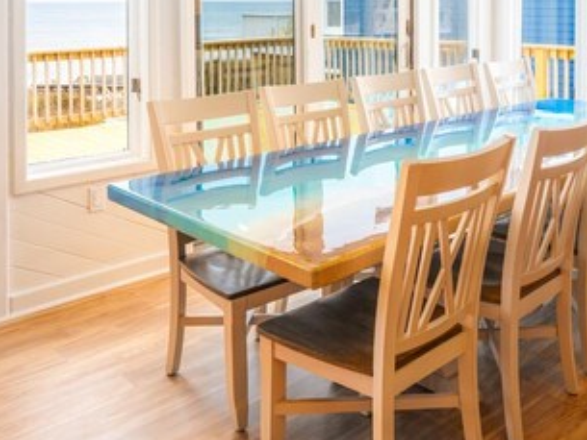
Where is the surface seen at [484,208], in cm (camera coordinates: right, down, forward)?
(52, -3, 224)

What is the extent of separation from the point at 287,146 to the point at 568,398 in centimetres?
152

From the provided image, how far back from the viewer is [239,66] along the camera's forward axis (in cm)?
480

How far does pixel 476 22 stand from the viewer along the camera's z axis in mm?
6211

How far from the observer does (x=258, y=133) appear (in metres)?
3.41

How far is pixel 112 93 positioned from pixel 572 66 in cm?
346

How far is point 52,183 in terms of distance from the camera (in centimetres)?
406

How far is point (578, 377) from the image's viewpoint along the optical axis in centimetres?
296

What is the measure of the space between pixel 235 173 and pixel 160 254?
5.34 ft

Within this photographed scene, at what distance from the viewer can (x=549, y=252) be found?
2.73m

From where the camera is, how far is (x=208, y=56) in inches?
183

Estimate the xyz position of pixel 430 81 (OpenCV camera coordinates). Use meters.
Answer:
(0.72, -0.73, 4.28)

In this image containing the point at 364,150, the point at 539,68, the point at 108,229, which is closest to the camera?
the point at 364,150

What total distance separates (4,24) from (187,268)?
1541 mm

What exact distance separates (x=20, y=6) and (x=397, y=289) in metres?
2.52

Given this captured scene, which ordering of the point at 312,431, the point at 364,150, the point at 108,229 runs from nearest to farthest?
the point at 312,431 → the point at 364,150 → the point at 108,229

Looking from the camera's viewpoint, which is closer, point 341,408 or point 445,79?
point 341,408

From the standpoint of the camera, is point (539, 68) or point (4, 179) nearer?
point (4, 179)

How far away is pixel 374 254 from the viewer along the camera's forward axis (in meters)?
2.15

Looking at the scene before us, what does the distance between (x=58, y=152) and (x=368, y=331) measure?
237 centimetres

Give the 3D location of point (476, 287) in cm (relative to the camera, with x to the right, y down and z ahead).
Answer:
(52, 19, 235)

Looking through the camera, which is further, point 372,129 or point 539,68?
point 539,68

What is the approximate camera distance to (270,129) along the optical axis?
11.4 feet
